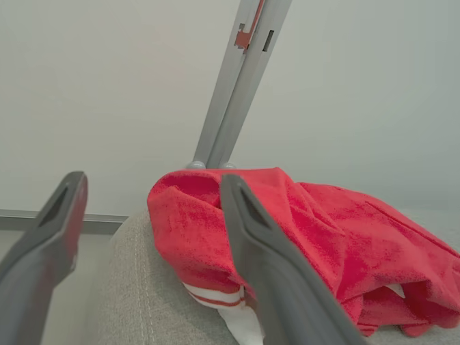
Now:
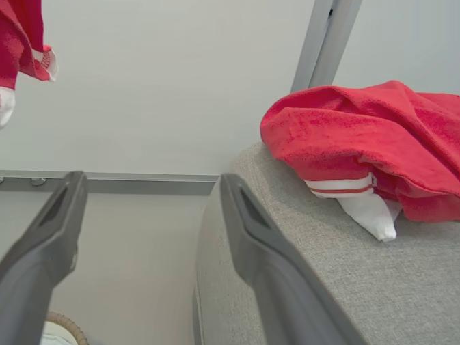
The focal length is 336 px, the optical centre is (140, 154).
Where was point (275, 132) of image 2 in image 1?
[157, 213]
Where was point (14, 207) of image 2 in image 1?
out of view
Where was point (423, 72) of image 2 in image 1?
[320, 130]
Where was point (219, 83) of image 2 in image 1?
[128, 125]
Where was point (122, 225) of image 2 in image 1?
hidden
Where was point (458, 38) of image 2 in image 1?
[352, 102]
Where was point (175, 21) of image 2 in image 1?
[82, 57]
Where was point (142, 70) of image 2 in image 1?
[45, 104]
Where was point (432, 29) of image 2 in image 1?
[330, 92]
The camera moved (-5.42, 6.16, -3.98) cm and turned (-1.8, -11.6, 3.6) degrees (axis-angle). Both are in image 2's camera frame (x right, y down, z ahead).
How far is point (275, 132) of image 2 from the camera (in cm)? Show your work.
In image 1: (157, 213)
Lens distortion: small
Corrected for the turn = (157, 213) rotated by (1.8, 11.6, -3.6) degrees = (230, 200)
Shift in y = 200 - 132 = 68 px
Pixels from centre = 200 - 154 = 46 px
Depth = (focal length * move down - pixels from centre * move ahead) / shift = (336 * 6.16 - 46 * (-3.98)) / 68 = (2069.76 - (-183.08)) / 68 = 2252.84 / 68 = 33.1 cm
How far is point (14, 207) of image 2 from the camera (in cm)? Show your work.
In image 1: out of view, so can't triangulate
Estimated depth: about 78.5 cm
